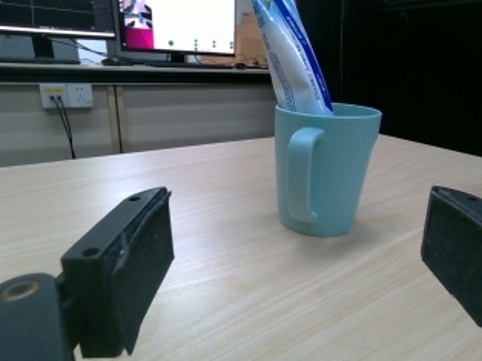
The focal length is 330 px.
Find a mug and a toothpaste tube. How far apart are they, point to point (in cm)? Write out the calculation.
Mug: at (324, 142), depth ≈ 24.0 cm
Toothpaste tube: at (297, 74), depth ≈ 25.3 cm
Offset in the image plane ≈ 5.6 cm
Depth offset = 25.3 - 24.0 = 1.3 cm
Straight-line distance = √(offset in the image plane² + depth offset²) = √(5.6² + 1.3²) = 5.7 cm
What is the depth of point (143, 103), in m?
1.41
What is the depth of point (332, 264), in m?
0.24
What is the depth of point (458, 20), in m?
0.95
